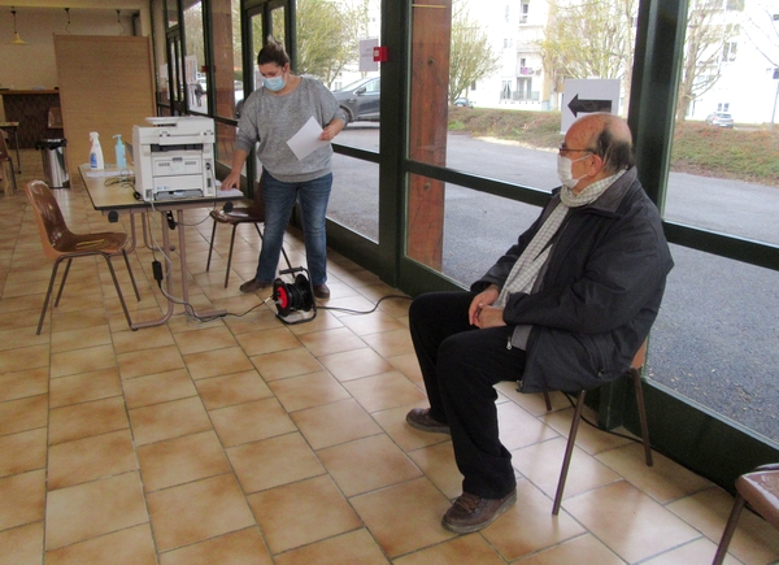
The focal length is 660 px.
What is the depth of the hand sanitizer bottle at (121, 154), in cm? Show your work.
Edge pixels: (118, 134), (122, 170)
Physical size ≈ 22.5 cm
Size in the image = √((122 − 118)² + (170 − 134)²) = 36 px
Distance from the camera = focal length × physical size / size in the image = 660 × 22.5 / 36 = 412.5 cm
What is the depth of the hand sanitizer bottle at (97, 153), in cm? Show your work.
Edge pixels: (96, 131), (96, 170)
Physical size ≈ 23.2 cm
Size in the image = 170 − 131 = 39 px
Distance from the camera = focal length × physical size / size in the image = 660 × 23.2 / 39 = 392.6 cm
